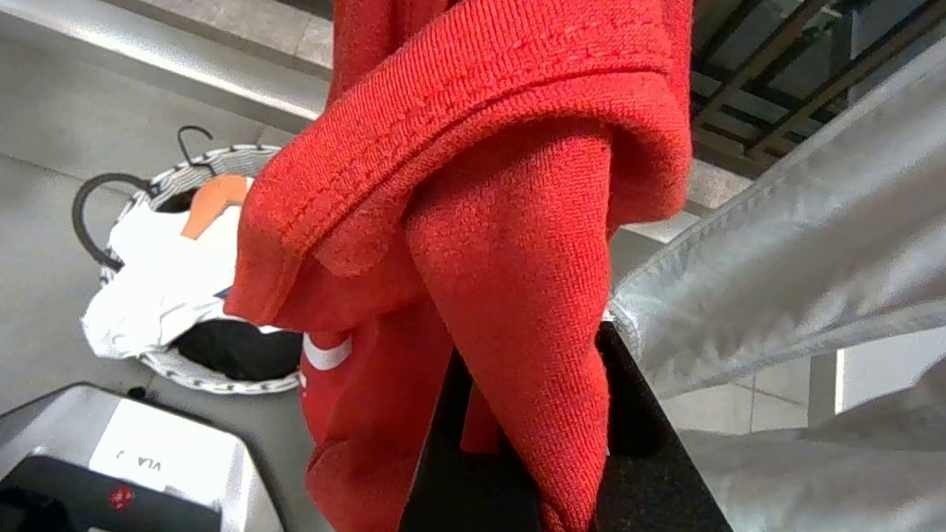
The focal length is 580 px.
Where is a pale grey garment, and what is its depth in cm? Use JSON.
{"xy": [882, 242], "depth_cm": 43.0}
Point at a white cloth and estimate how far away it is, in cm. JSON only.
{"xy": [160, 298], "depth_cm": 72.4}
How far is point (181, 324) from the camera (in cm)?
72.9
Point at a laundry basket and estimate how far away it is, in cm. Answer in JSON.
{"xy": [165, 193], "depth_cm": 77.5}
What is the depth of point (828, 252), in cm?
47.6
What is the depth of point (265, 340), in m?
0.76
